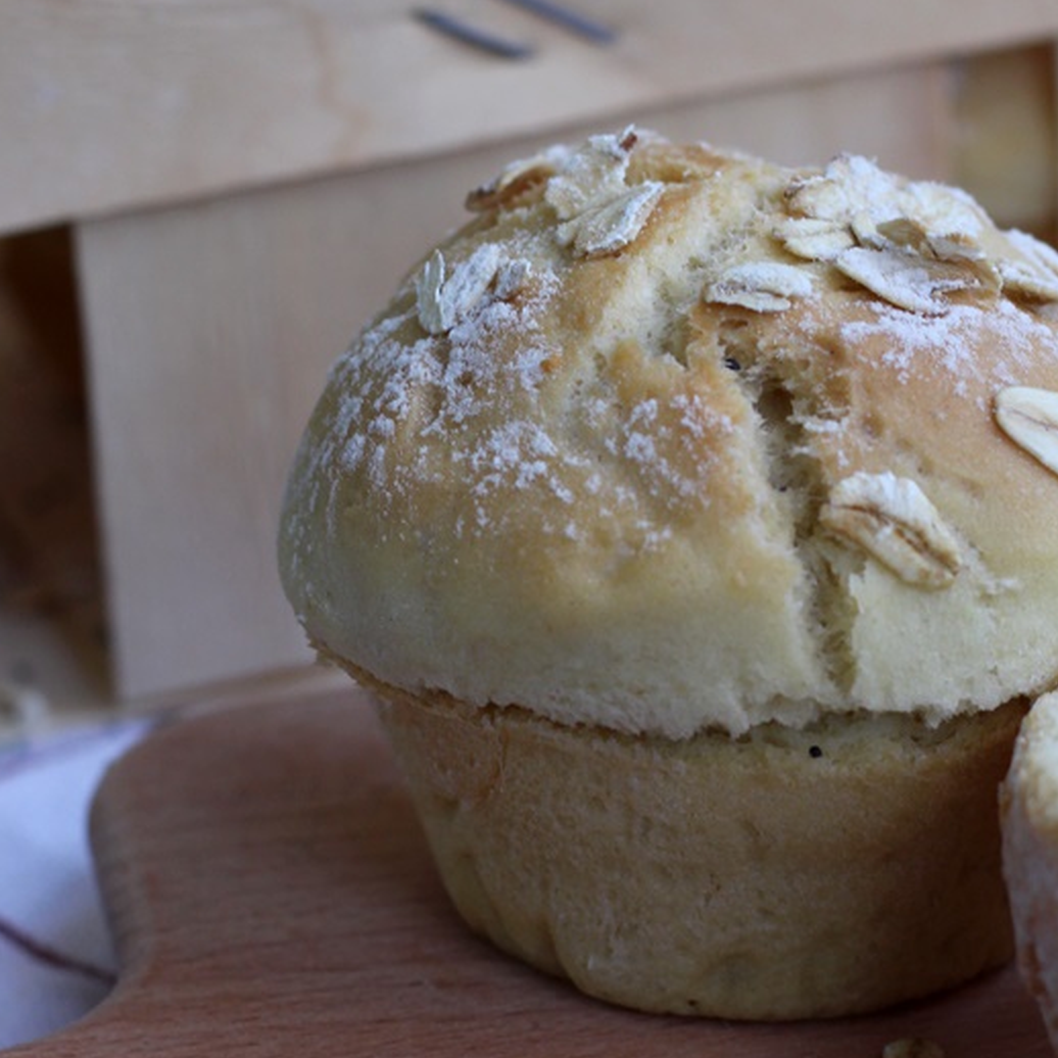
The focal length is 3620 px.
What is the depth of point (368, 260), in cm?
41.1
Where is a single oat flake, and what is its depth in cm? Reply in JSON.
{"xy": [893, 527], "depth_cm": 31.0}
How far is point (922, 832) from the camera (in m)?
0.325
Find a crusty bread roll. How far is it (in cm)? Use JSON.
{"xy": [738, 560], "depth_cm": 30.9}
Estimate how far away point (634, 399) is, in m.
0.318
